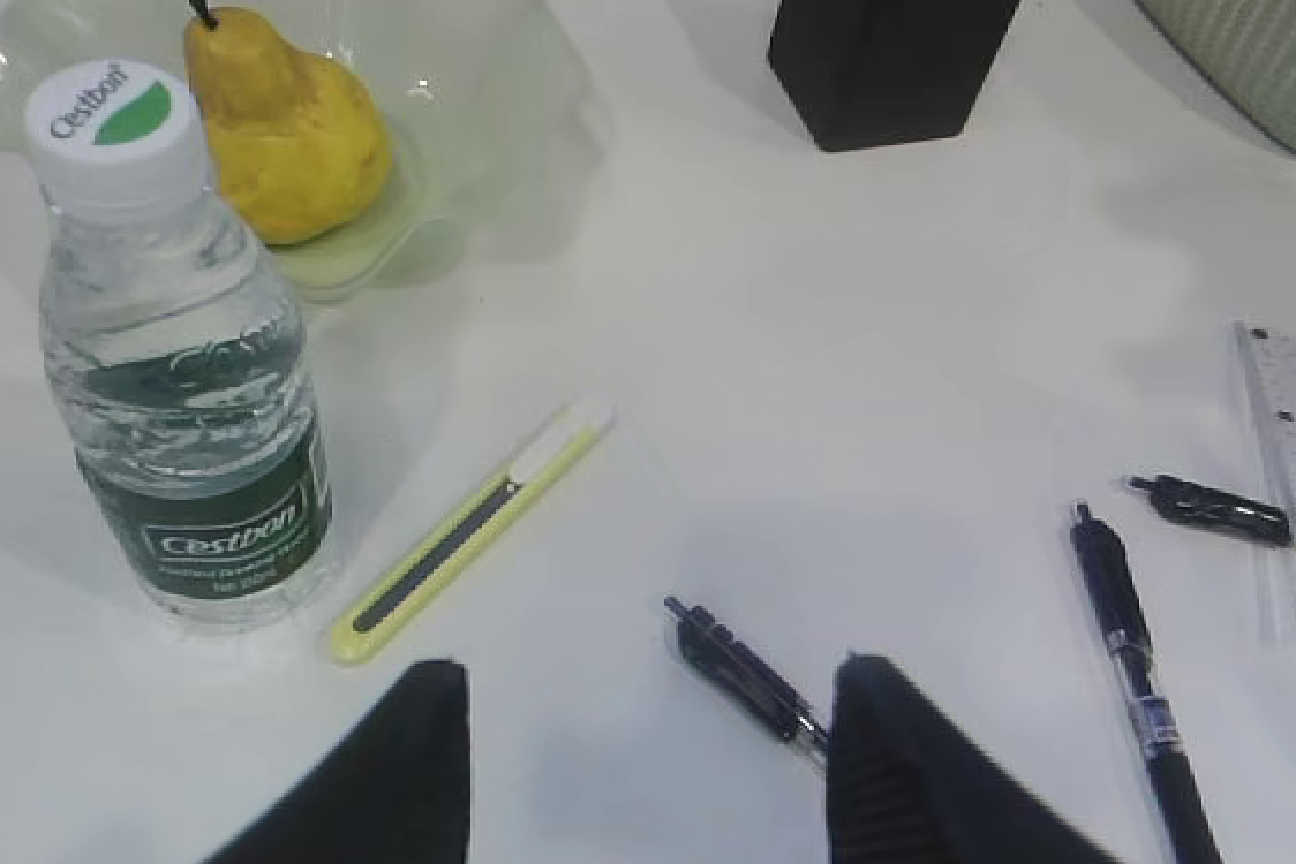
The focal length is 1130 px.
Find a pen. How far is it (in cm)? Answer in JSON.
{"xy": [1096, 542], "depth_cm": 39.8}
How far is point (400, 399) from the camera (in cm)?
41.2
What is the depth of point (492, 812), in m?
0.330
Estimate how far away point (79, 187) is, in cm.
22.0
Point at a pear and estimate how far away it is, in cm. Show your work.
Location: (296, 132)
Edge pixels: (266, 22), (322, 232)
Size in the image = sqrt((322 - 266)^2 + (232 - 22)^2) = 217 px
Physical size ≈ 7.4 cm
Distance from the camera = focal length * physical size / size in the image = 1130 * 7.4 / 217 = 38.5 cm
